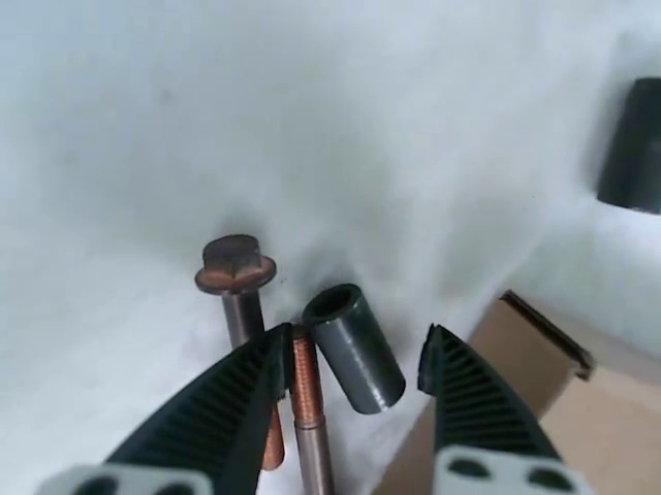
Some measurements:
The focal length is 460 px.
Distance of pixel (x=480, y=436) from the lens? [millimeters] That's 87 mm.
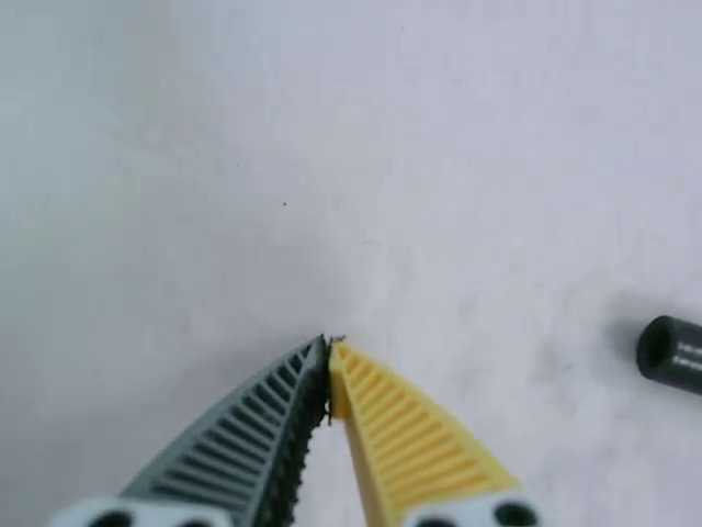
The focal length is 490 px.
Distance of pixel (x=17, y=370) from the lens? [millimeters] That's 143 mm.
